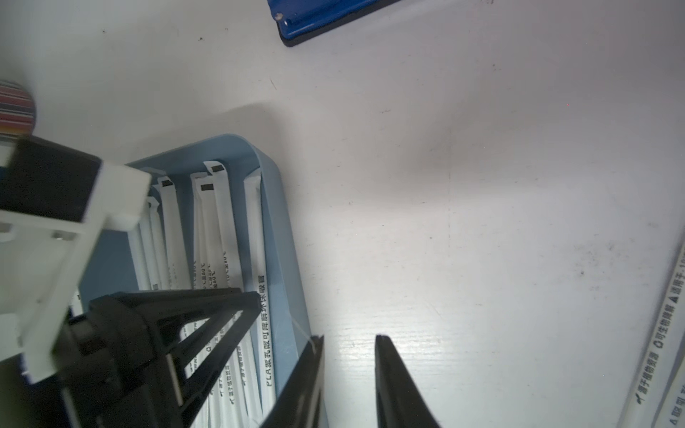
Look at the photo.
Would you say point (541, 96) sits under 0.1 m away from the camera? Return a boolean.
False
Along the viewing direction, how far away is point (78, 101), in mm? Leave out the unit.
237
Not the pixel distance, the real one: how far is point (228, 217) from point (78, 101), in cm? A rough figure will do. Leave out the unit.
20
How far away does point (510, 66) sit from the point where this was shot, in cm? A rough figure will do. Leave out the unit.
17
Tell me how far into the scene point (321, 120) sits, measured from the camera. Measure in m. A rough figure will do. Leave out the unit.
0.19
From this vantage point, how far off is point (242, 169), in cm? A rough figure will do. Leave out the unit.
20
